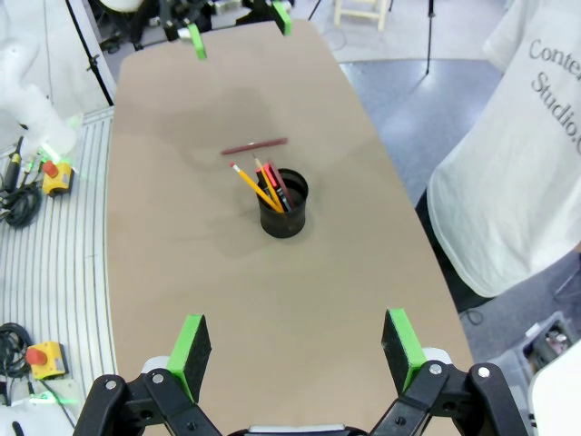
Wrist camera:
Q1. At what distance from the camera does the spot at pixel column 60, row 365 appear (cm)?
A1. Roughly 55.2 centimetres

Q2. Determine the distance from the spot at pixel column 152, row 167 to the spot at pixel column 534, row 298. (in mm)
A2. Roughly 1902 millimetres

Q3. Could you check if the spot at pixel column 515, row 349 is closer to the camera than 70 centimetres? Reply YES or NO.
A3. NO

